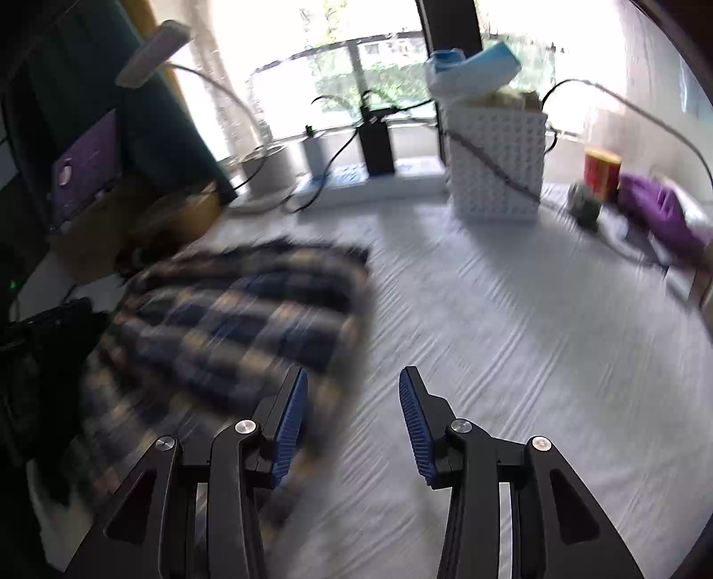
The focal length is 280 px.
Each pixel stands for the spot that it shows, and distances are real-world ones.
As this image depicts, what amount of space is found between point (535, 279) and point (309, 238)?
8.74 inches

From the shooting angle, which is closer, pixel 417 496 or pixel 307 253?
pixel 417 496

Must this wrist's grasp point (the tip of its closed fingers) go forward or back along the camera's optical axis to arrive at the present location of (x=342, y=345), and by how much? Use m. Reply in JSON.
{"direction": "forward", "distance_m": 0.032}

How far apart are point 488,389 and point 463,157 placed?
19.1cm

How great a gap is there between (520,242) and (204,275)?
27.6cm

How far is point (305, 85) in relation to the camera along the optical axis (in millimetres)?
1376

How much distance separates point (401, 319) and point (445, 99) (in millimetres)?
196

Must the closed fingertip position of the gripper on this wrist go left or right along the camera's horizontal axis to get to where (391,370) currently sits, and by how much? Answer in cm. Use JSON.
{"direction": "right", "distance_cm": 2.2}

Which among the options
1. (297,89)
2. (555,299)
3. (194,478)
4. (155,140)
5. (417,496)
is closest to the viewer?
(194,478)

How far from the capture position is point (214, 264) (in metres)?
0.204

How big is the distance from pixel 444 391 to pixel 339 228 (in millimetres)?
200

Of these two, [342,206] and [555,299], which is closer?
[555,299]

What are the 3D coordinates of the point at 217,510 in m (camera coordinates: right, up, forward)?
(-0.031, -0.047, 0.045)

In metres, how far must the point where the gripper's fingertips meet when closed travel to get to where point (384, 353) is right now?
0.048

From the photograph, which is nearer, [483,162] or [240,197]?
[483,162]

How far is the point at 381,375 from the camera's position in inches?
6.44

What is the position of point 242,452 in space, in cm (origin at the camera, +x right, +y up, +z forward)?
(-3.2, -4.2, 6.7)

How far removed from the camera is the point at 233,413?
14.2 centimetres

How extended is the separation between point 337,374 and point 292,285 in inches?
2.61

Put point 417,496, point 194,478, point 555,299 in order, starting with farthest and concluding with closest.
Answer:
1. point 555,299
2. point 417,496
3. point 194,478

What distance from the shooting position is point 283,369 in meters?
0.146

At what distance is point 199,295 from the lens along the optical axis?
0.604ft

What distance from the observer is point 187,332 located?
0.164 metres

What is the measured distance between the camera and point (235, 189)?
39.6cm

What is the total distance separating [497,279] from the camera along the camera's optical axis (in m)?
0.190

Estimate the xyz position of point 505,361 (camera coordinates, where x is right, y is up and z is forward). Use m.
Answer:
(0.093, -0.034, 0.147)

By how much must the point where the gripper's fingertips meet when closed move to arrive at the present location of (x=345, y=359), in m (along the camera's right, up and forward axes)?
(-0.006, 0.002, 0.047)
